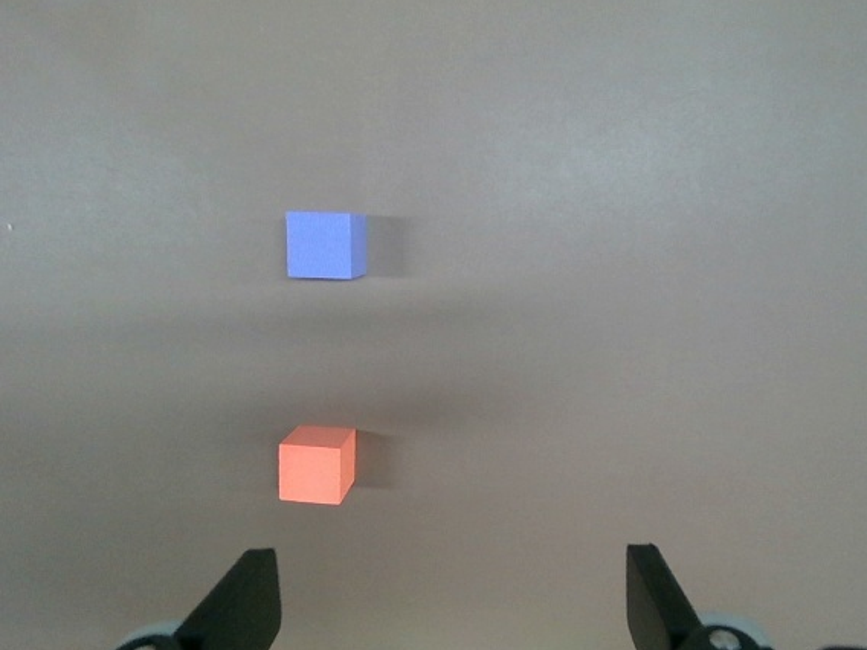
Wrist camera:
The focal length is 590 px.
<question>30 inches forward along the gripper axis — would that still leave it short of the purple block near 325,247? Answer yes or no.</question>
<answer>no</answer>
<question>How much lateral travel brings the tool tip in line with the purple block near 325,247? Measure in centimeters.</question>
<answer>13.7 to the left</answer>
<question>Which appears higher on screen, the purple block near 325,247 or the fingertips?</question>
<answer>the purple block near 325,247</answer>
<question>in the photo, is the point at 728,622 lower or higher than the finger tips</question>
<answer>lower</answer>
